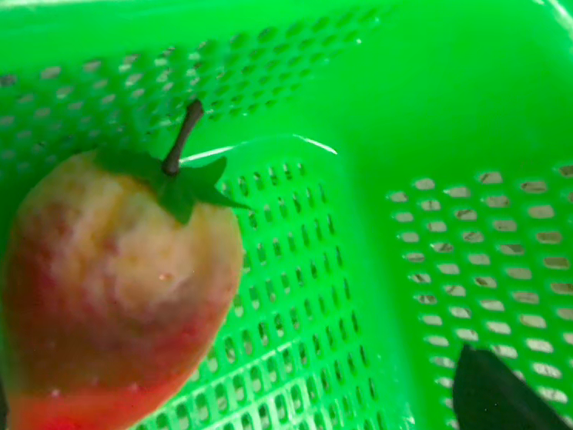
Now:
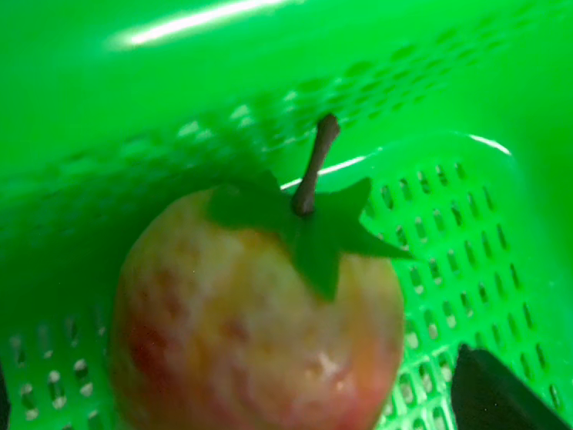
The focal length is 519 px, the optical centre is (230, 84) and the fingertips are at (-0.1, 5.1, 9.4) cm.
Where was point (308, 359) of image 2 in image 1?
[164, 270]
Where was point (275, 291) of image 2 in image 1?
[142, 219]
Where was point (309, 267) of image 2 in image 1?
[170, 205]
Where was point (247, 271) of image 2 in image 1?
[122, 204]
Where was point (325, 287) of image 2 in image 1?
[181, 218]
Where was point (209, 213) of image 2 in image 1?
[96, 162]
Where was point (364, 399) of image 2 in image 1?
[204, 307]
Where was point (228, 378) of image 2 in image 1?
[100, 282]
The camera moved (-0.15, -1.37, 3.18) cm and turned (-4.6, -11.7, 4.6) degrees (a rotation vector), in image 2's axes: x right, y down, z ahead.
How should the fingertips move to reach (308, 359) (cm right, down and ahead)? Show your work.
In image 1: (164, 270)
Lens distortion: small
Corrected for the turn = (164, 270) rotated by (4.6, 11.7, -4.6) degrees = (284, 224)
Disparity in y = 224 - 359 = -135 px
Pixels from centre = 224 - 84 = 140 px
Depth = (focal length · move down - pixels from centre · move ahead) / disparity = (519 · (-1.37) - 140 · 3.18) / (-135) = (-711.03 - 445.2) / (-135) = -1156.23 / (-135) = 8.6 cm
Right of the camera ≈ 1.3 cm
Down from the camera ≈ 4.2 cm
Offset = (right, down, depth) - fingertips = (1.3, 4.2, 8.6) - (-0.1, 5.1, 9.4) = (1.4, -0.9, -0.8) cm
Between the fingers? maybe
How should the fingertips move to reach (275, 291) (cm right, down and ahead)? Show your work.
In image 1: (142, 219)
Lens distortion: small
Corrected for the turn = (142, 219) rotated by (4.6, 11.7, -4.6) degrees = (258, 176)
Disparity in y = 176 - 291 = -115 px
Pixels from centre = 176 - 84 = 92 px
Depth = (focal length · move down - pixels from centre · move ahead) / disparity = (519 · (-1.37) - 92 · 3.18) / (-115) = (-711.03 - 292.56) / (-115) = -1003.59 / (-115) = 8.7 cm
Right of the camera ≈ 0.7 cm
Down from the camera ≈ 3.2 cm
Offset = (right, down, depth) - fingertips = (0.7, 3.2, 8.7) - (-0.1, 5.1, 9.4) = (0.8, -1.9, -0.7) cm
Between the fingers? no
